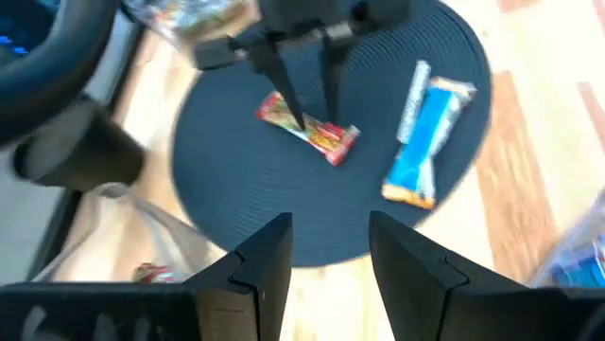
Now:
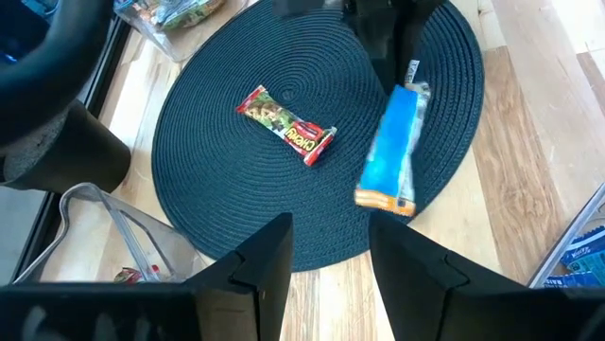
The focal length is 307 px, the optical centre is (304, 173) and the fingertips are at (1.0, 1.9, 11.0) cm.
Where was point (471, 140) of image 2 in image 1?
[474, 155]
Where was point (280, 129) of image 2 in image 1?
[301, 131]
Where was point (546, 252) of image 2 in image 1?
[539, 265]
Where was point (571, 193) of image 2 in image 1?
[565, 211]
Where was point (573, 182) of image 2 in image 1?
[568, 201]
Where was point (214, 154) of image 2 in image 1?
[232, 156]
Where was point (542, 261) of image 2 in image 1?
[534, 274]
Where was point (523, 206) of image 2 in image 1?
[519, 221]
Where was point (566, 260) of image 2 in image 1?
[557, 274]
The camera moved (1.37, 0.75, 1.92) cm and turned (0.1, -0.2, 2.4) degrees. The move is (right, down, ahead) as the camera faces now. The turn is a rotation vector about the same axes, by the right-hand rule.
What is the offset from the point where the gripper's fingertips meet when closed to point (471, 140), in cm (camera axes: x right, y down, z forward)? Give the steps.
In image 1: (474, 155)
Lens distortion: small
Corrected for the turn = (474, 155) rotated by (-0.1, 0.2, -2.4) degrees = (474, 148)
Disparity in y = 148 - 140 = 8 px, too small to triangulate
Depth ≈ 25.4 cm
Right of the camera = (x - centre x) · depth / focal length = (471 - 304) · 25.4 / 307 = 13.8 cm
Down from the camera = (y - centre y) · depth / focal length = (140 - 173) · 25.4 / 307 = -2.7 cm
From the fingertips = (right, down, depth) - fingertips = (13.8, -2.7, 25.4) - (1.0, 1.9, 11.0) = (12.8, -4.6, 14.4) cm
Would the fingertips close on that exact spot? no
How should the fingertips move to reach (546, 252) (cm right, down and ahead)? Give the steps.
In image 1: (539, 265)
Lens distortion: small
Corrected for the turn = (539, 265) rotated by (-0.1, 0.2, -2.4) degrees = (544, 256)
Disparity in y = 256 - 252 = 4 px, too small to triangulate
Depth ≈ 20.6 cm
Right of the camera ≈ 16.5 cm
Down from the camera ≈ 5.3 cm
From the fingertips = (right, down, depth) - fingertips = (16.5, 5.3, 20.6) - (1.0, 1.9, 11.0) = (15.5, 3.4, 9.6) cm
Would the fingertips close on that exact spot? no
